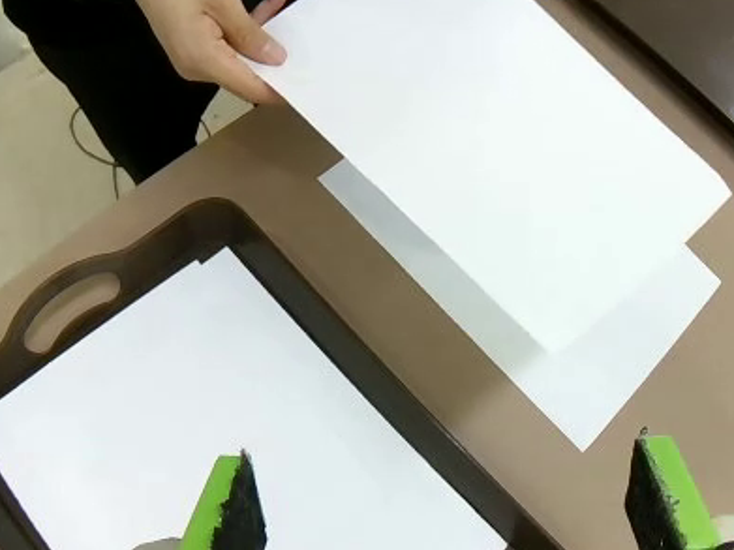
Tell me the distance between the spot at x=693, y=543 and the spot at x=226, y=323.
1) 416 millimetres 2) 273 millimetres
1
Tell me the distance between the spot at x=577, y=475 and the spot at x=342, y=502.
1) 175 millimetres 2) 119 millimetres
1
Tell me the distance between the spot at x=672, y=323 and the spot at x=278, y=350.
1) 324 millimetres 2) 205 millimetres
1
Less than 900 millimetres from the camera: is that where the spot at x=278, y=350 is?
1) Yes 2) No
1
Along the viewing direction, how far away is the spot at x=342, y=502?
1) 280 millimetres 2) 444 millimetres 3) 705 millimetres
2
